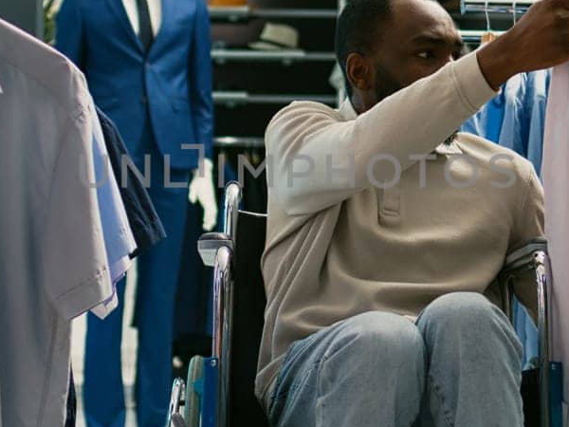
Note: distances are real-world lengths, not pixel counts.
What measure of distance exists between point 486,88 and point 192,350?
4.38 metres

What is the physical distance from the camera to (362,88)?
2.32 m

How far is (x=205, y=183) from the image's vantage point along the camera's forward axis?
523cm

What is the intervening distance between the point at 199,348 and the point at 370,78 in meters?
3.97

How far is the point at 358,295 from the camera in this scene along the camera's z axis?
6.82ft

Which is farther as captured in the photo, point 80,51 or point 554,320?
point 80,51

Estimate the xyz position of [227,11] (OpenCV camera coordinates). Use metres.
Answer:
(-0.34, -1.20, 8.03)

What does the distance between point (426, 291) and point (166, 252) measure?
2.85 meters

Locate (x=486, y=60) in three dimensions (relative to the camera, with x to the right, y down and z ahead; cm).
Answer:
(29, -22, 195)

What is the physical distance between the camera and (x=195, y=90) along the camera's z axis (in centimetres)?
520

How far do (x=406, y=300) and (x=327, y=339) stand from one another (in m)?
0.21

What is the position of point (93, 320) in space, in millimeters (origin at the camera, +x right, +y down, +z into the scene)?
(-687, 383, 4908)

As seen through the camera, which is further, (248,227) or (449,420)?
(248,227)

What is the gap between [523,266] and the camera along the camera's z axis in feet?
7.16

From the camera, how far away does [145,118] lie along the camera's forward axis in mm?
5022

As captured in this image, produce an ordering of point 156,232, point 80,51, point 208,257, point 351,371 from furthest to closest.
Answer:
1. point 80,51
2. point 156,232
3. point 208,257
4. point 351,371

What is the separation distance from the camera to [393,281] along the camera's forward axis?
2.12 meters

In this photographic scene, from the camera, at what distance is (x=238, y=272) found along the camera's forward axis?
2406 mm

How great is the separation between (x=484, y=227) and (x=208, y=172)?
3.11m

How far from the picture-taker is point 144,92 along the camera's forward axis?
5.01m

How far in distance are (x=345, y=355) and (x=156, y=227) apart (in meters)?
1.19

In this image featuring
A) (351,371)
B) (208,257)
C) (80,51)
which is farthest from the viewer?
(80,51)

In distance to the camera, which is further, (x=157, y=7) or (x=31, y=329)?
(x=157, y=7)
